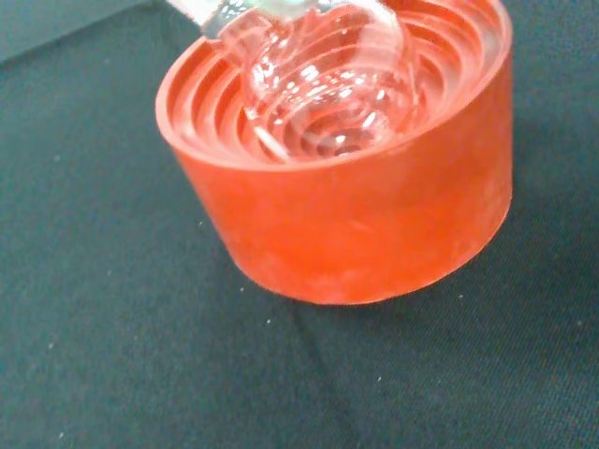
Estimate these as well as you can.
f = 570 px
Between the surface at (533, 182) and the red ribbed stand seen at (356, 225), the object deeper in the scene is the surface at (533, 182).
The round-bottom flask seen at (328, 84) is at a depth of 14.9 centimetres.
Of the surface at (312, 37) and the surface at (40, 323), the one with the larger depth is the surface at (40, 323).
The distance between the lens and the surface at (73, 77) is 30.0 centimetres.
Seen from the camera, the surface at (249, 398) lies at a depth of 14.3 centimetres.
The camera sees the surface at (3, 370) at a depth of 17.0 centimetres.
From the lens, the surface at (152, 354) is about 16.0 centimetres away.
